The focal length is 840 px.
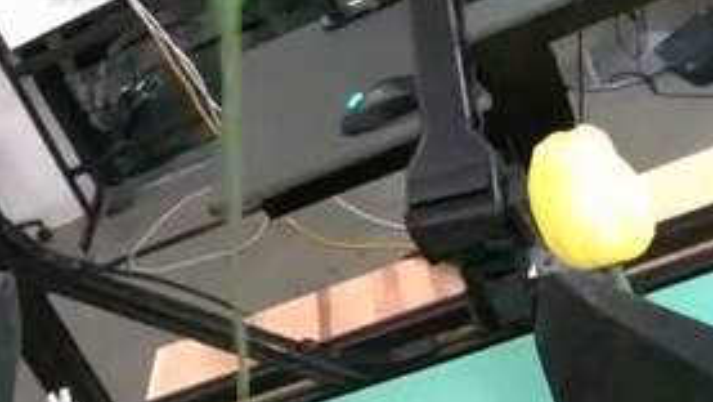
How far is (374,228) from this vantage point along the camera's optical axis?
253.2 centimetres

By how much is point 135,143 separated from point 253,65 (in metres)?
2.304

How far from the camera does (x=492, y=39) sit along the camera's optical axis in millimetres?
938

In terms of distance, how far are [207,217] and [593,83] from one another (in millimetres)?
1423

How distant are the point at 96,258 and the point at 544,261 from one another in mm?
2744

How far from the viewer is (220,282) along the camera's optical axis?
8.670 feet

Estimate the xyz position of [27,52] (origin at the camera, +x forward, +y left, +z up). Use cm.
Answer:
(318.1, 132.8, 59.7)

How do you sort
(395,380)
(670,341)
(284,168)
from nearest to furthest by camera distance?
1. (670,341)
2. (395,380)
3. (284,168)

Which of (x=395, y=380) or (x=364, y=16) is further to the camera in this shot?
(x=364, y=16)

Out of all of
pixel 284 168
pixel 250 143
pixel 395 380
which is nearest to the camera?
pixel 395 380

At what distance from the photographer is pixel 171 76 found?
11.452 feet

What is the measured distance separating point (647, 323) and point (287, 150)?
97.3cm

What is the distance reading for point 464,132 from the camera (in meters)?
0.626

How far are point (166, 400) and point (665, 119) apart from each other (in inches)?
82.80

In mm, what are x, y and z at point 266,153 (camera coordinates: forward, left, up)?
(1076, 119, 62)

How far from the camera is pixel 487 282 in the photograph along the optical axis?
672 mm

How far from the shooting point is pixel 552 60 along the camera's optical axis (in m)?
0.964

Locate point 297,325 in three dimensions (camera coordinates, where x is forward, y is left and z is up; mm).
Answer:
(822, 61, -122)

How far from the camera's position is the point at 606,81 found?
2876 millimetres

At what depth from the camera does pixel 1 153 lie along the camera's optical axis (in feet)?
10.887

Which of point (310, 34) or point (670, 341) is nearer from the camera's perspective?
point (670, 341)

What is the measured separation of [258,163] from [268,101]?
0.205 m
